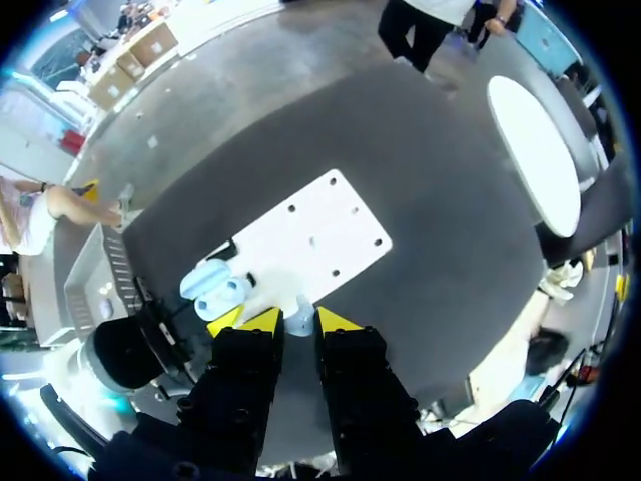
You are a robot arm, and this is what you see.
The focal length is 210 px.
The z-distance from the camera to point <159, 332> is 0.16 m.
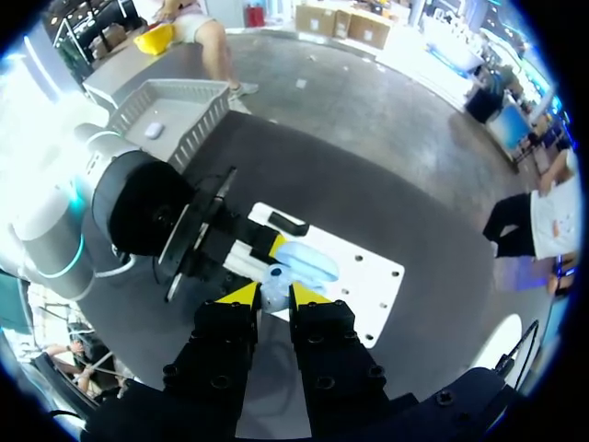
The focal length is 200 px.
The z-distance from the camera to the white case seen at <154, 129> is 0.38 m.
